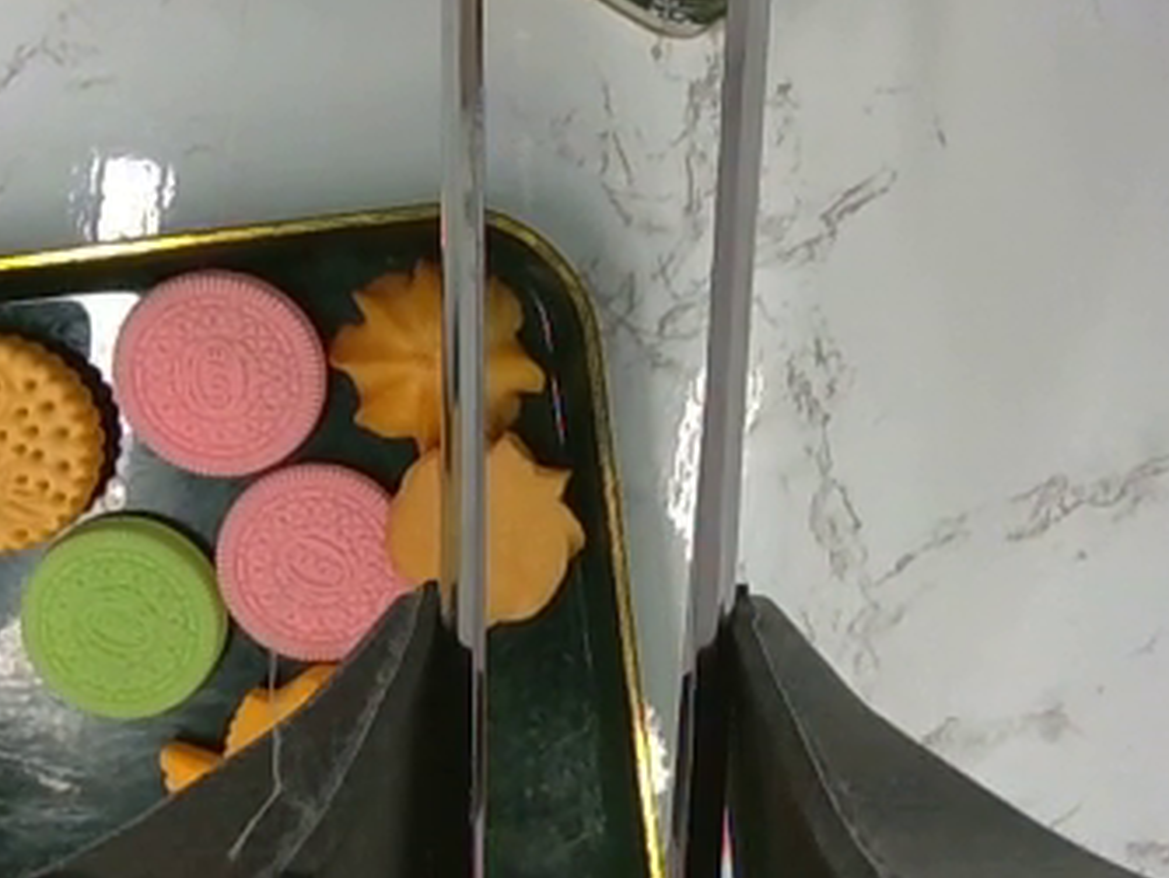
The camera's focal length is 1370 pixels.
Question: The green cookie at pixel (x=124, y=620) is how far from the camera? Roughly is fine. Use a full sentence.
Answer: The green cookie at pixel (x=124, y=620) is at a depth of 30 centimeters.

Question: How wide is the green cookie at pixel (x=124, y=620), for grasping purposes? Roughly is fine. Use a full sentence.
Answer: Width-wise, the green cookie at pixel (x=124, y=620) comes in at 4 centimeters.

